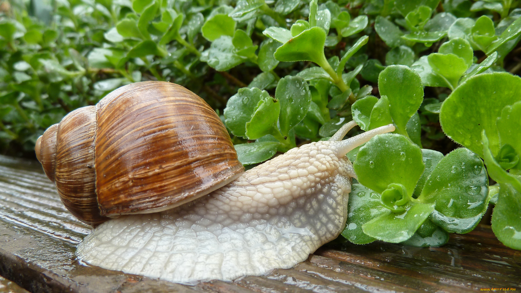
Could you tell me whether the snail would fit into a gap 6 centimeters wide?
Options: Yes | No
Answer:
Yes
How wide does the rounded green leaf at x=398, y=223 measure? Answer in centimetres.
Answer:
1.2 centimeters
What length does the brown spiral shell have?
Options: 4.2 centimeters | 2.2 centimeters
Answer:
4.2 centimeters
